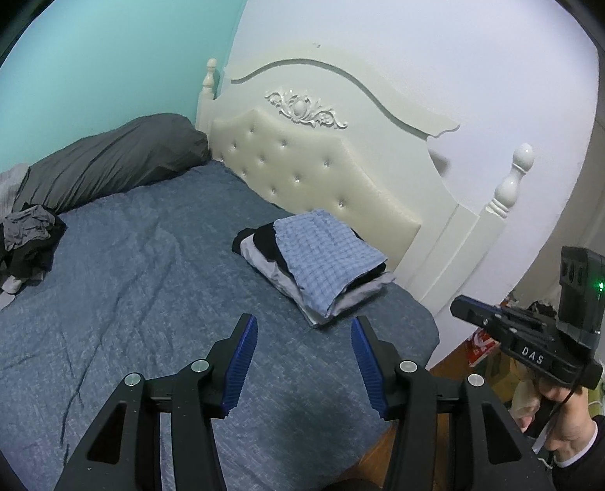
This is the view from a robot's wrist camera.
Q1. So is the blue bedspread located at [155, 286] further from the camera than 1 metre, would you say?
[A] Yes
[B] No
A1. [B]

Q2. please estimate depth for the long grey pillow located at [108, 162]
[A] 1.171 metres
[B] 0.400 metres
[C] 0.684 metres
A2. [C]

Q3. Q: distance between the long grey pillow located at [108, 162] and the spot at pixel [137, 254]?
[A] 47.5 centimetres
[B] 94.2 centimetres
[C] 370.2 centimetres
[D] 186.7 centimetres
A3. [A]

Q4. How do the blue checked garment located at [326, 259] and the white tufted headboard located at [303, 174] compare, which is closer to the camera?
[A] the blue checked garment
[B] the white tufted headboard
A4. [A]

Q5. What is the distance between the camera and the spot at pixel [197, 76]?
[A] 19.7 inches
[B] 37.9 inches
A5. [B]

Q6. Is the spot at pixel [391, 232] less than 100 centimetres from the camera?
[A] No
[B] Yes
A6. [B]

